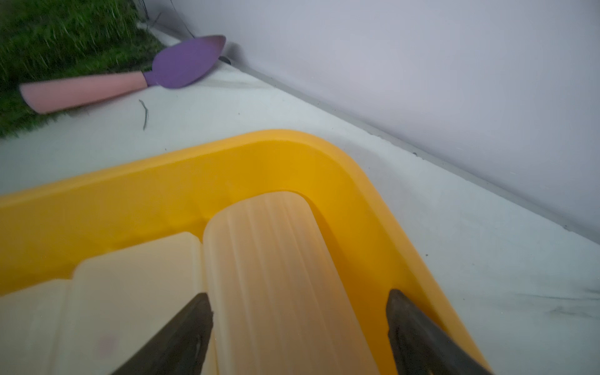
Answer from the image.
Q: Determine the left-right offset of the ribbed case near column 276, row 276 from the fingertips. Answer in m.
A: Left by 0.013 meters.
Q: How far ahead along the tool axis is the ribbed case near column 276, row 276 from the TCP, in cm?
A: Around 3.0 centimeters.
